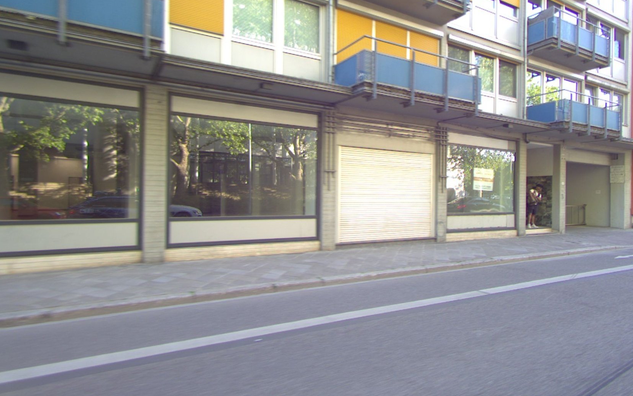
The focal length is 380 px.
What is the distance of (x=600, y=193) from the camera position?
58.7ft

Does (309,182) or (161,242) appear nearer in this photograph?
(161,242)

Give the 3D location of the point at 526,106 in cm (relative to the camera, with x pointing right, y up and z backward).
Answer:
(749, 311, -1320)

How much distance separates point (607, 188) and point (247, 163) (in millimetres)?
16769

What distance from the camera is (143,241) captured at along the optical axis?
754cm

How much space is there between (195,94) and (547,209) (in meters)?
13.8

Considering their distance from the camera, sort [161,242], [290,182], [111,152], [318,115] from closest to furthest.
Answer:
[161,242]
[318,115]
[290,182]
[111,152]

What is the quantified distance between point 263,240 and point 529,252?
6.96 meters

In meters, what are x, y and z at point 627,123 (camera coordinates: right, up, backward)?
(14.54, 3.35, -17.18)

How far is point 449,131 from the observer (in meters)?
11.8

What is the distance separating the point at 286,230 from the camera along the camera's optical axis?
9136 mm

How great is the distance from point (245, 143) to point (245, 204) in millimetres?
2243

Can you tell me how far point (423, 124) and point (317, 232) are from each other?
4.67 m

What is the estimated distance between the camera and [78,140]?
15.9 meters

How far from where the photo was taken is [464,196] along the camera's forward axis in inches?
596

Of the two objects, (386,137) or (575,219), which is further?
(575,219)

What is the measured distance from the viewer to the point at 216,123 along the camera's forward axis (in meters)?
9.15

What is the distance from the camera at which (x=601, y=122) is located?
13.4 metres

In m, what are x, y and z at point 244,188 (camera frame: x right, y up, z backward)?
(-2.79, 0.36, -14.65)

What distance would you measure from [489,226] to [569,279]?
19.5 ft

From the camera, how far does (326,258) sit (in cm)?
833

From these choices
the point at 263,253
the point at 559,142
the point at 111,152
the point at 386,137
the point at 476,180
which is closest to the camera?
the point at 263,253

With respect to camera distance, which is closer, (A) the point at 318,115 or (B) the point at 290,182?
(A) the point at 318,115
